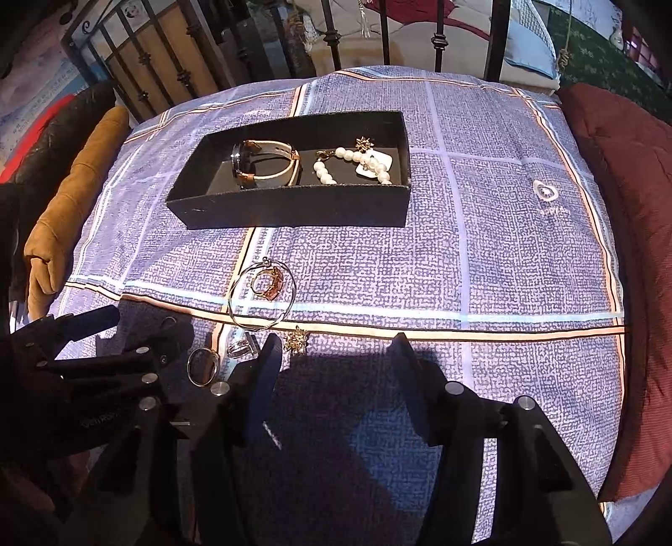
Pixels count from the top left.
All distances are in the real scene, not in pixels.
the point at (x=135, y=268)–the point at (x=119, y=342) distance ... 76 millimeters
direct distance the point at (x=237, y=66)–the point at (x=184, y=146) ... 501 millimeters
range offset the point at (x=184, y=146) behind the point at (x=119, y=342) ... 112 millimeters
far object the point at (x=490, y=153) vs the point at (x=237, y=66) ... the point at (x=237, y=66)
distance the point at (x=538, y=175) to the point at (x=206, y=181) ... 329 millimeters
farther target (the point at (x=135, y=268), the point at (x=538, y=175)) ... the point at (x=135, y=268)
estimated depth of the point at (x=206, y=181) ... 232 millimeters
